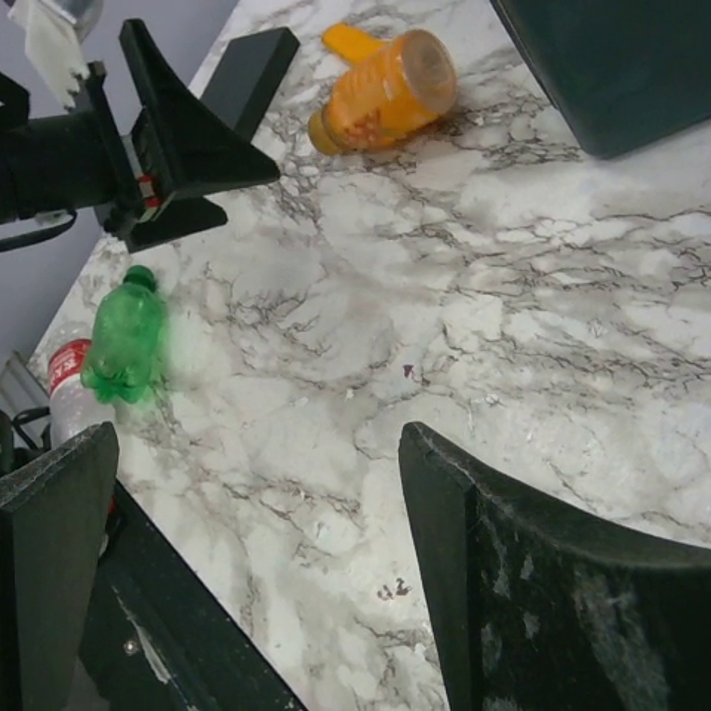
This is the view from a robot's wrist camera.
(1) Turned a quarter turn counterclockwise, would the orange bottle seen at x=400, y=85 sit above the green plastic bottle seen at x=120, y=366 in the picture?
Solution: yes
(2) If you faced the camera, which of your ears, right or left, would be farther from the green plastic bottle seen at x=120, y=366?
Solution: left
